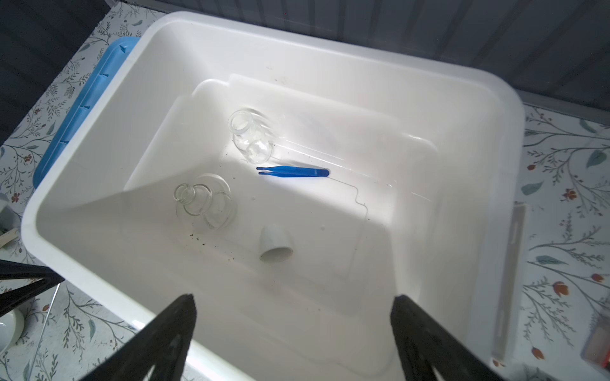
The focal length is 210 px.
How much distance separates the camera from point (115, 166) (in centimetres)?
21.5

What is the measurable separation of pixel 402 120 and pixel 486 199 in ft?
0.329

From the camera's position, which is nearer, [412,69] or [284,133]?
[412,69]

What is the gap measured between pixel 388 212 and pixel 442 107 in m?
0.153

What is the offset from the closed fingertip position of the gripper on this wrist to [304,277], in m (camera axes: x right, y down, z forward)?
(0.015, 0.065, 0.194)

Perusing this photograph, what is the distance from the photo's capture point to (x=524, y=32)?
0.920 feet

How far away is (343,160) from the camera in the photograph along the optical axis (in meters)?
0.311

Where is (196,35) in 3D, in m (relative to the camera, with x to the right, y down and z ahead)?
(-0.099, -0.144, 0.219)

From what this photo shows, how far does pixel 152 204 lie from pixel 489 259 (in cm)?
31.5

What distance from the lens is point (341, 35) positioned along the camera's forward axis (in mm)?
399

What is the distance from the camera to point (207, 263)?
1.025 ft

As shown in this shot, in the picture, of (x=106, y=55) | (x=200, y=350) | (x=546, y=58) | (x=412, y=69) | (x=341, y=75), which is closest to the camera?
(x=200, y=350)

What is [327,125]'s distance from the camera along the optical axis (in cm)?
25.7

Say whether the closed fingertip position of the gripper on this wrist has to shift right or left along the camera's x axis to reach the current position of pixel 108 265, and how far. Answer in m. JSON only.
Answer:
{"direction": "left", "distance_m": 0.146}

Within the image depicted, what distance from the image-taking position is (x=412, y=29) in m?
0.336

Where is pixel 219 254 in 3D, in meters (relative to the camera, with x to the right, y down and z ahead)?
(-0.109, 0.095, 0.314)

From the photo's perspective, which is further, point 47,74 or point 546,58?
point 47,74

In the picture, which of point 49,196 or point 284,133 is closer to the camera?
point 49,196

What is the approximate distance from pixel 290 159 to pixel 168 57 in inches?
7.60

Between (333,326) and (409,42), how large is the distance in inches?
16.66

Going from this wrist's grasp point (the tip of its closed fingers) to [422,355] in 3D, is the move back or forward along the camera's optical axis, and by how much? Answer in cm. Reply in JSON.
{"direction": "back", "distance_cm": 1.7}

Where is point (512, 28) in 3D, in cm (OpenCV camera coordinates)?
(29.0, -19.4, 28.2)

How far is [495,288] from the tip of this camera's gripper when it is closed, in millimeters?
110

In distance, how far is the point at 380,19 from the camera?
344 mm

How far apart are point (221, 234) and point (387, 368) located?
0.249m

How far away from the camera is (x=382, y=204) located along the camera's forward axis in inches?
11.74

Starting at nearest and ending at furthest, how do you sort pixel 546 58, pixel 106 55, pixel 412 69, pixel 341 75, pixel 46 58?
1. pixel 412 69
2. pixel 341 75
3. pixel 546 58
4. pixel 106 55
5. pixel 46 58
